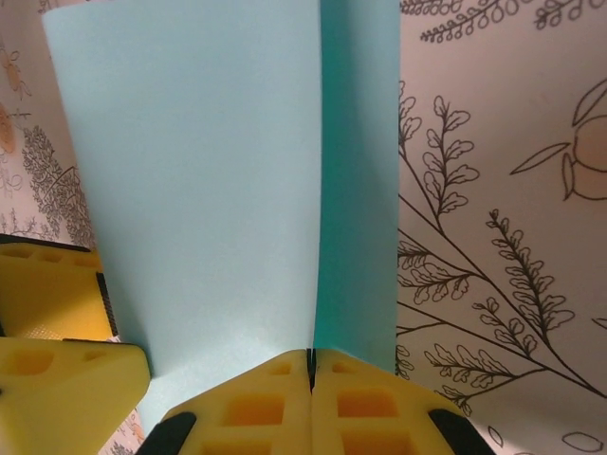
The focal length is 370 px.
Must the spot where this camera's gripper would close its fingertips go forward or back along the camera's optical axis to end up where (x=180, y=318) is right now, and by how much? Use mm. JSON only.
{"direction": "forward", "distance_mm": 21}

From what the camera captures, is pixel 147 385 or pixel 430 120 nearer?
pixel 430 120

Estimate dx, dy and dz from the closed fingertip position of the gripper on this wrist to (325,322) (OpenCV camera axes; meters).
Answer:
(0.004, -0.009, 0.010)

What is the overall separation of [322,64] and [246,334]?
2.98 inches

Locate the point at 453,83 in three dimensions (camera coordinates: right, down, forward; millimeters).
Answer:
(27, -26, 68)

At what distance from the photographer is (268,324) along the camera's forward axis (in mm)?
106

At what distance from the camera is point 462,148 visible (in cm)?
7.0

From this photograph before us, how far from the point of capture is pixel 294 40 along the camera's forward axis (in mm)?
82

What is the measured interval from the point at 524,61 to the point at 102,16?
0.099 meters

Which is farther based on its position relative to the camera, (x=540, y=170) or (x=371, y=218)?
(x=371, y=218)

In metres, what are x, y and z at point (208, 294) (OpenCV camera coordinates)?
(-0.029, 0.020, 0.109)

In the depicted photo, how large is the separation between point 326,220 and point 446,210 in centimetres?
2.9

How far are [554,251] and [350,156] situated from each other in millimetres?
44

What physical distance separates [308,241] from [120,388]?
0.068 m

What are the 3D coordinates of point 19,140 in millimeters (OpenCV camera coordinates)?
(-155, -47, 197)

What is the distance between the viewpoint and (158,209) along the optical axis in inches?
4.19

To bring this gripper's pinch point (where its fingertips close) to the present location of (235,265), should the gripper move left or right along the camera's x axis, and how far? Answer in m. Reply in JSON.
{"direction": "left", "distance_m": 0.021}

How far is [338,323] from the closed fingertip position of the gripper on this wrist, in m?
0.014

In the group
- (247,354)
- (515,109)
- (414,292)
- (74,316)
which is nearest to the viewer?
(515,109)

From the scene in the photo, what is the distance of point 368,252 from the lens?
8.9 cm

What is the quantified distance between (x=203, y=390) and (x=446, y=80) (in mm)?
111

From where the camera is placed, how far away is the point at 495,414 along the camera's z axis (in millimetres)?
81

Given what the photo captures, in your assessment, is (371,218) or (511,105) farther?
(371,218)

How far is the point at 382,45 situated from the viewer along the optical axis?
73mm

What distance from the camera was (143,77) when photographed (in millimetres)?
97

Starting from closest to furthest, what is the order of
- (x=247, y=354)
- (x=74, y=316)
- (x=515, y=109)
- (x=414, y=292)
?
(x=515, y=109) < (x=414, y=292) < (x=247, y=354) < (x=74, y=316)

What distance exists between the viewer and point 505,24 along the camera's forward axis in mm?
61
